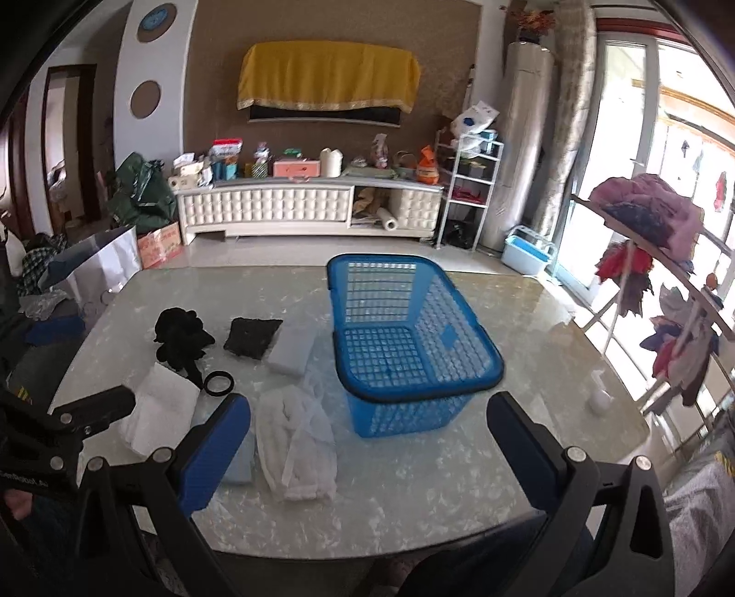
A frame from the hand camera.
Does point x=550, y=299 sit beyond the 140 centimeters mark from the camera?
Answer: No.
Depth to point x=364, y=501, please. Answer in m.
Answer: 0.248 meters.
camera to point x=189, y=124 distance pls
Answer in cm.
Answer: 126.9 centimeters.
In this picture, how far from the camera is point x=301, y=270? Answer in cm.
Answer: 58.6 centimeters.
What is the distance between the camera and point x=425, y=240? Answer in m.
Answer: 1.827 meters.
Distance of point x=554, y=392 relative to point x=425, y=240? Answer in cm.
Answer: 157.0 centimeters.
